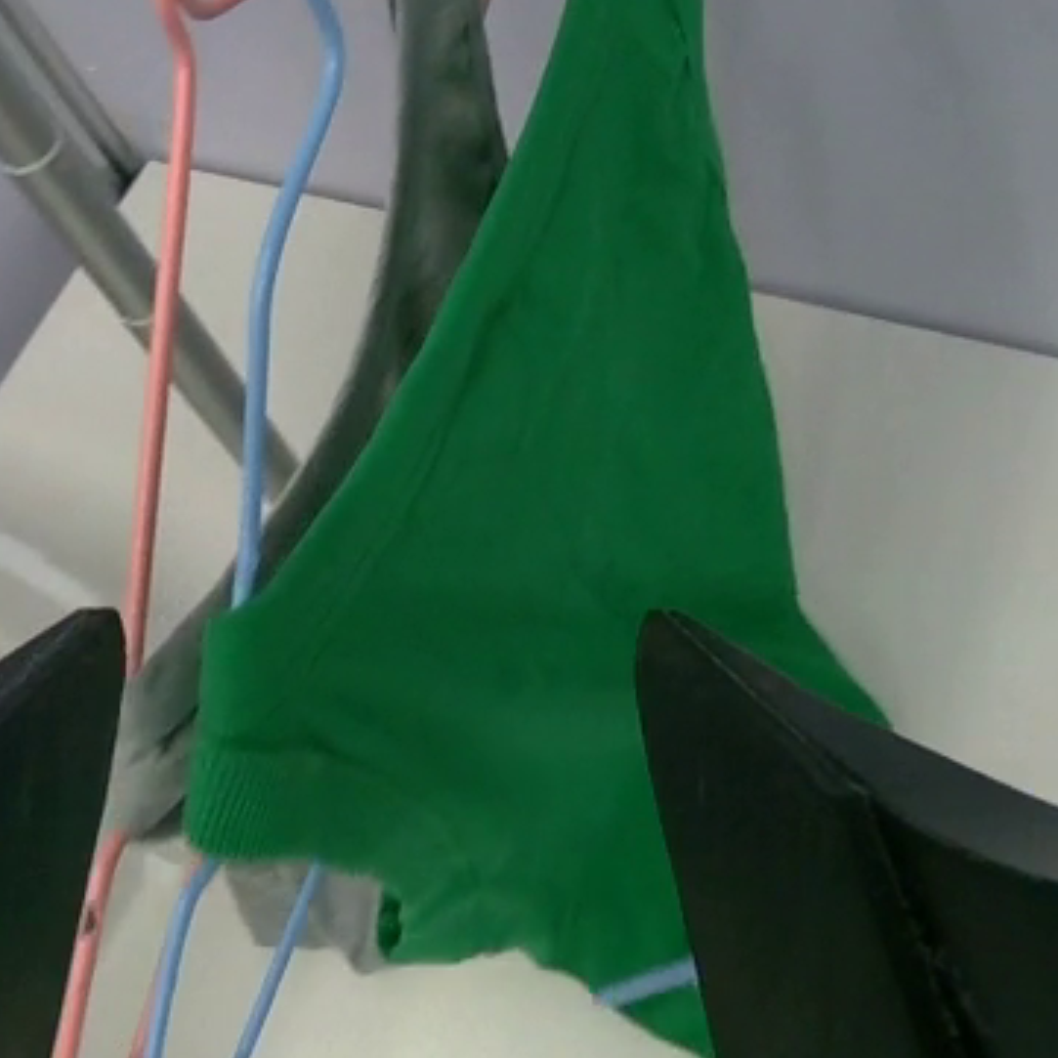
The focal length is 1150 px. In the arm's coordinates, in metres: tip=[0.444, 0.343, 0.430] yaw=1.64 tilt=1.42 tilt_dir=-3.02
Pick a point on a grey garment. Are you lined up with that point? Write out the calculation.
Grey garment: pixel (438, 127)
Where the gripper would land if lowered vertically: (668, 1006)
Offset right in the picture ≈ -0.008 m
Offset up in the picture ≈ 0.186 m
Picture right, in the arm's axes = (cos(yaw), sin(yaw)) = (cos(1.64), sin(1.64)) = (-0.069, 0.998)
Picture up, in the arm's axes = (-sin(yaw), cos(yaw)) = (-0.998, -0.069)
Move = offset right × picture right + offset up × picture up = -0.008 × (-0.069, 0.998) + 0.186 × (-0.998, -0.069) = (-0.185, -0.021) m
Goal = tip + move = (0.444, 0.343) + (-0.185, -0.021) = (0.259, 0.322) m
Distance to move = √((-0.185)² + (-0.021)²) = 0.186 m
Lined up (within 0.02 m)? 0.186 ≥ 0.02, so no
